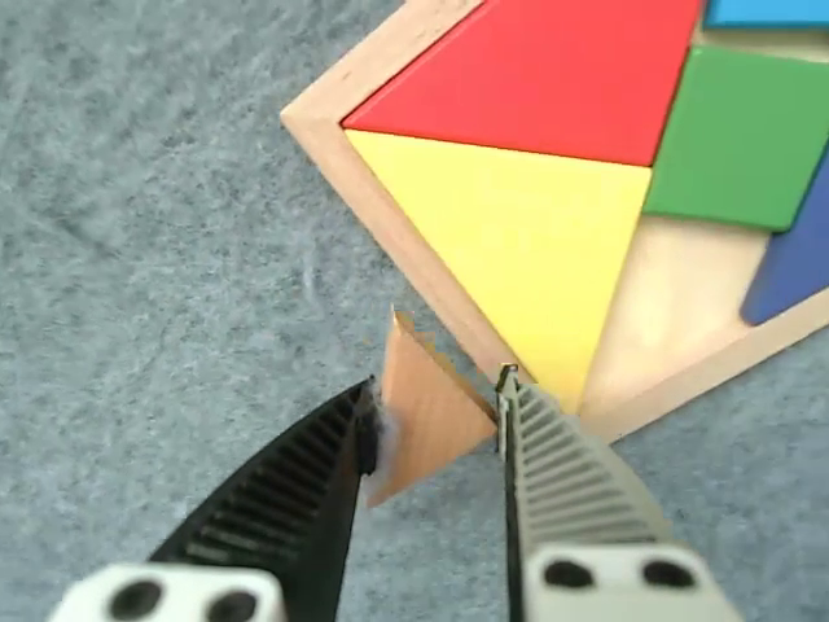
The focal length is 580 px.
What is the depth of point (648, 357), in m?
0.154
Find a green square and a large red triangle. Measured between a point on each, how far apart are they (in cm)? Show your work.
Green square: at (746, 132), depth ~ 12.3 cm
Large red triangle: at (571, 78), depth ~ 11.9 cm
Gap across the image ~ 3.9 cm
Depth gap = 12.3 - 11.9 = 0.4 cm
Straight-line distance = sqrt(gap across the image**2 + depth gap**2) = sqrt(3.9**2 + 0.4**2) = 3.9 cm
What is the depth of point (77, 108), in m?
0.133
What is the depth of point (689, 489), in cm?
17.7
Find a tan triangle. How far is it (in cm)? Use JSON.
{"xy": [442, 415], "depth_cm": 12.4}
